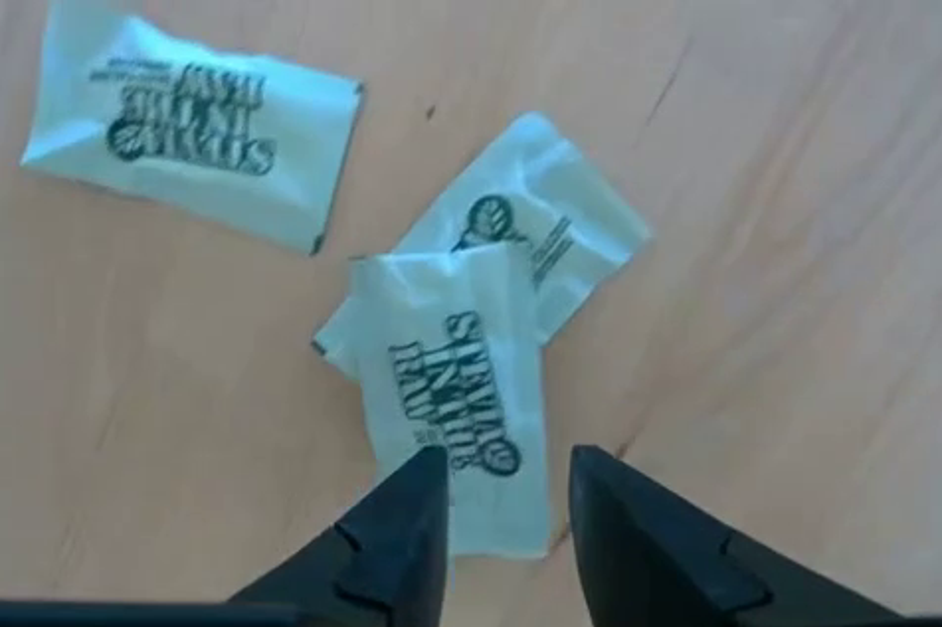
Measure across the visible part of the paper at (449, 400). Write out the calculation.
Actual size ≈ 6.1 cm
Edge pixels: (437, 254), (463, 554)
Apparent size = √((463 - 437)² + (554 - 254)²) = 301 px
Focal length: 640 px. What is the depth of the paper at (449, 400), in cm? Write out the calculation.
Depth = focal length × actual size / apparent size = 640 × 6.1 / 301 = 13.0 cm
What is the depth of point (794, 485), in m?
0.126
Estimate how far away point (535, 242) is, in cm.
12.3
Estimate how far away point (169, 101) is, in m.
0.124
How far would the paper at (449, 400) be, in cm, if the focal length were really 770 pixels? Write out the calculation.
Depth = focal length × actual size / apparent size = 770 × 6.1 / 301 = 15.6 cm
